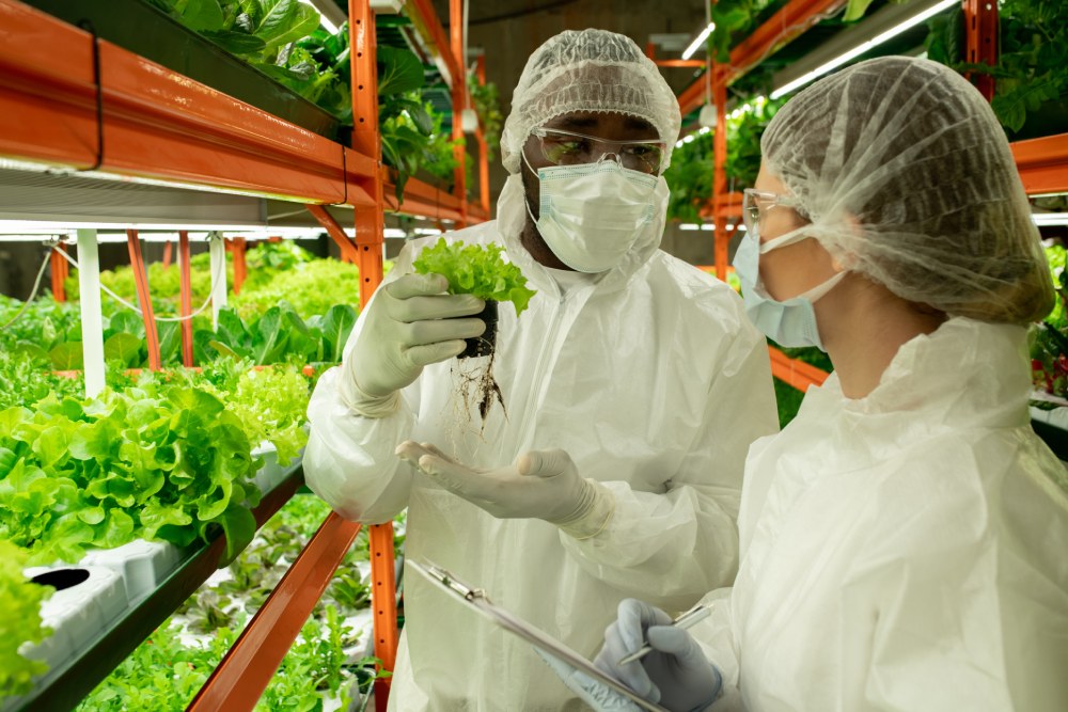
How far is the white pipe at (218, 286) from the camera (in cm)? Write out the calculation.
Edges: (215, 231), (216, 328)
Physical size ~ 39.4 cm
Size in the image = sqrt((216 - 215)**2 + (328 - 231)**2) = 97 px
Focal length ~ 780 px
Distance from the camera = focal length * physical size / size in the image = 780 * 39.4 / 97 = 316.8 cm
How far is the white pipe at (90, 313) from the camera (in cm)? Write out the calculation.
Edges: (86, 228), (95, 395)
Physical size ~ 39.0 cm
Size in the image = sqrt((95 - 86)**2 + (395 - 228)**2) = 167 px
Distance from the camera = focal length * physical size / size in the image = 780 * 39.0 / 167 = 182.2 cm
